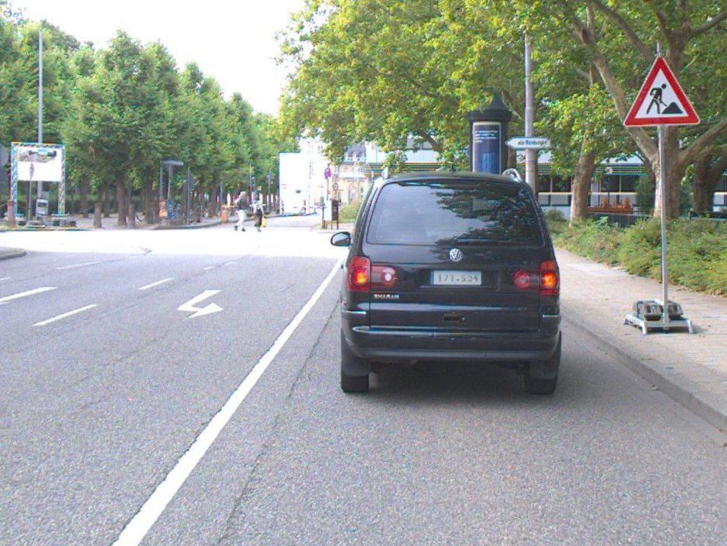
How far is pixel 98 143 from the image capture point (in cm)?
6162

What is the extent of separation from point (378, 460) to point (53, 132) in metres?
65.7

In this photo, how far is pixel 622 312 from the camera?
15.9m

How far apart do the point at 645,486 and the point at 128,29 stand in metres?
60.5

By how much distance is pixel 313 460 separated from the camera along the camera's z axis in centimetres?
733

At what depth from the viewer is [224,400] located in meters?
9.42

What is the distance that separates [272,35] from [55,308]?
30.7 metres

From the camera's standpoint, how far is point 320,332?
14.4 meters

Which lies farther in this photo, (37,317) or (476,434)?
(37,317)

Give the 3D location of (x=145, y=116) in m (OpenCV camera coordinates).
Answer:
(-10.94, -7.52, 62.14)

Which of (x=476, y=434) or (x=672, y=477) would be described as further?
(x=476, y=434)

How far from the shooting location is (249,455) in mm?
7463

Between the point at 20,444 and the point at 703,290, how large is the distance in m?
13.6

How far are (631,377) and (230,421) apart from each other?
13.4 ft

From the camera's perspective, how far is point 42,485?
6662mm

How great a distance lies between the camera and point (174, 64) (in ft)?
233

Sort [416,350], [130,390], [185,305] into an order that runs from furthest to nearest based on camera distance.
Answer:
[185,305] > [130,390] > [416,350]

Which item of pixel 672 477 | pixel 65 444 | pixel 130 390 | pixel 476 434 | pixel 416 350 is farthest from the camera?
pixel 130 390

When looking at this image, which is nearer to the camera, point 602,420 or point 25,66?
point 602,420

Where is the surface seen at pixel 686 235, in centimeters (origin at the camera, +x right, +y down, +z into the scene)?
(586, -64, 2208)

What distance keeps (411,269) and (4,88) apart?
58195 mm

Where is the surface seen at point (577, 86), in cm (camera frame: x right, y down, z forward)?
(683, -566, 3883)

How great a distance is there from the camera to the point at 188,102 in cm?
7874
